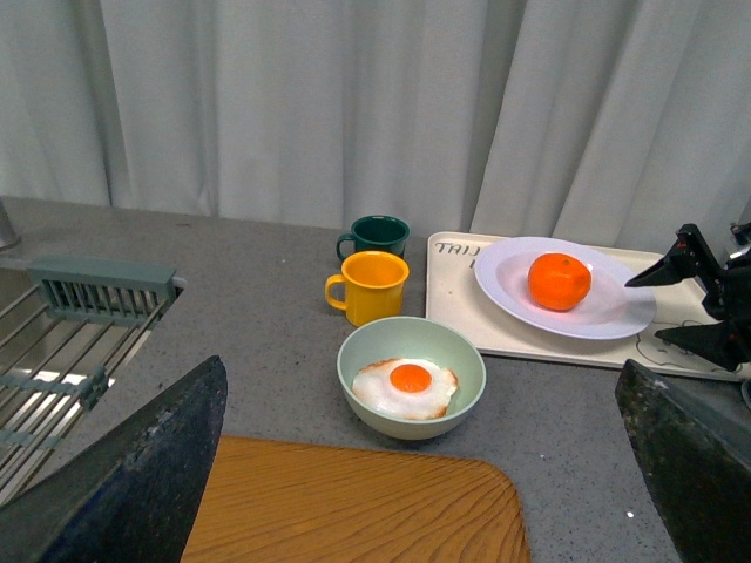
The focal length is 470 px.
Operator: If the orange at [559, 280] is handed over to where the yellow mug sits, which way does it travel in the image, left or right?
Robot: left
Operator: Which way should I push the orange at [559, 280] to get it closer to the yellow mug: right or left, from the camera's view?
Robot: left
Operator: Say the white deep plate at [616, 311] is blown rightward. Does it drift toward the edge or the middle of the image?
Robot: the edge
